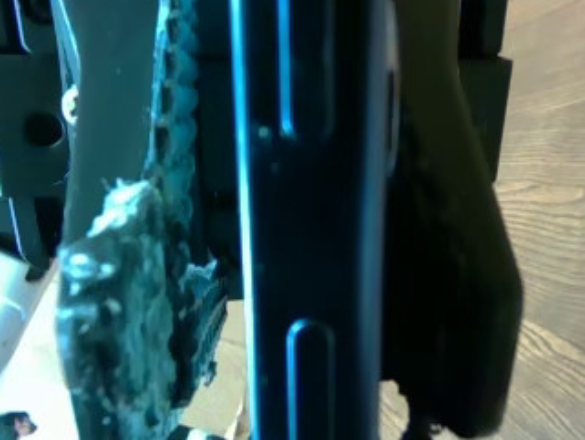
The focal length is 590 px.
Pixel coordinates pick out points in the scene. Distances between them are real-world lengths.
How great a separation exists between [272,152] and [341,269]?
12mm

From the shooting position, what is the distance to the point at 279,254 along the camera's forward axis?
54 mm

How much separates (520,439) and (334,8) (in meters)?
0.481

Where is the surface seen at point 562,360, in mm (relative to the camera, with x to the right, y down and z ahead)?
(208, 108, 437)

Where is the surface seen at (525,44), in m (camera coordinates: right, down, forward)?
(0.273, -0.204, 0.678)

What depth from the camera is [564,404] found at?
419mm

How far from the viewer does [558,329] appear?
45.4cm

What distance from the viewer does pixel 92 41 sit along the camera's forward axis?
0.242 ft

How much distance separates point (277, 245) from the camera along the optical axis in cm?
5.4

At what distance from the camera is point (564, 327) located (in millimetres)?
448

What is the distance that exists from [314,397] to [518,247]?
1.771ft

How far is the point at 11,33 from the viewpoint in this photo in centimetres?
10.3

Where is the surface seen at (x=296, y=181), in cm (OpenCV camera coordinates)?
(0.0, -0.3, 5.2)

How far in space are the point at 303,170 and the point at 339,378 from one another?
0.065 ft

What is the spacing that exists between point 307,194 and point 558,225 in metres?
0.505

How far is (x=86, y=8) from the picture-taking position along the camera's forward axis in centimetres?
7.9

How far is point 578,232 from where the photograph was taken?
471 mm
